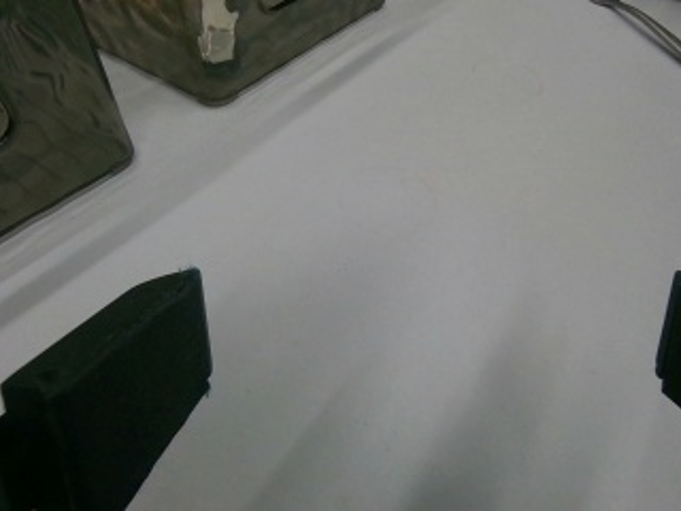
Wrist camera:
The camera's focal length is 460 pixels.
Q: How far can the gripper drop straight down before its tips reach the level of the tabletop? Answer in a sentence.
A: I'd estimate 4.2 cm.
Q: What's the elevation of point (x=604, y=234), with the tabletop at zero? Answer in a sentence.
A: It's 0.0 cm up.
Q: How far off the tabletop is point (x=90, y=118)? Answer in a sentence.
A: Its height is 2.6 cm.
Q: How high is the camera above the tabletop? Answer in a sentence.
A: The camera is at 13.5 cm.
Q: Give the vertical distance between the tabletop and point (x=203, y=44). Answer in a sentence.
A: Its height is 3.1 cm.
